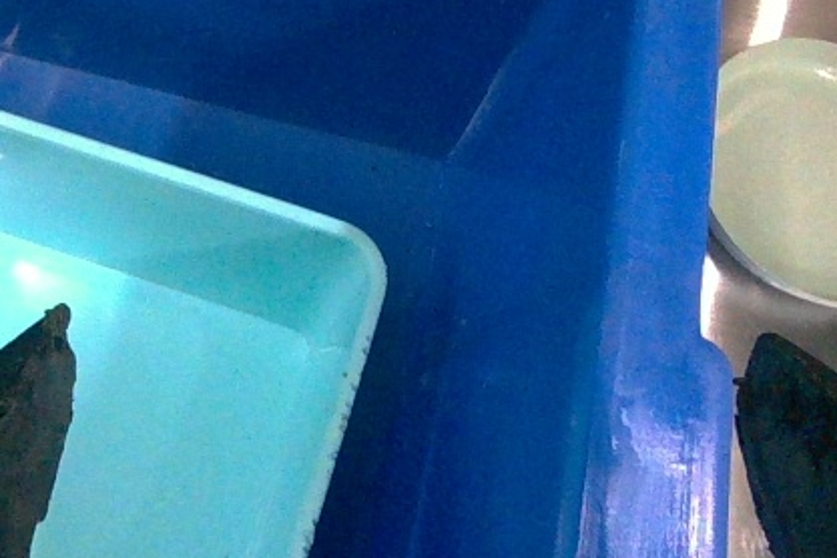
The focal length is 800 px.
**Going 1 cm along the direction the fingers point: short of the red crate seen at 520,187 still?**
I can't spot any red crate.

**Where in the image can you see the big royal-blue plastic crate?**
623,269

